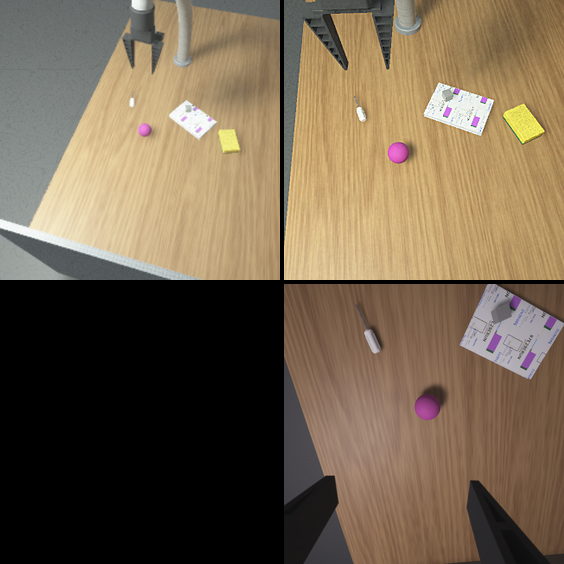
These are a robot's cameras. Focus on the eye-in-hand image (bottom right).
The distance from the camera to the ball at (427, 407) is thirty-seven centimetres.
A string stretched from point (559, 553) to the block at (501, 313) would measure seventy-four centimetres.
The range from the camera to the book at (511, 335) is thirty-six centimetres.
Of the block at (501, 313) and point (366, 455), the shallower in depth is the block at (501, 313).
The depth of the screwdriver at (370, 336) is thirty-five centimetres.
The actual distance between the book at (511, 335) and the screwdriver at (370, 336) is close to twenty-eight centimetres.
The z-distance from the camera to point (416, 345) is thirty-eight centimetres.
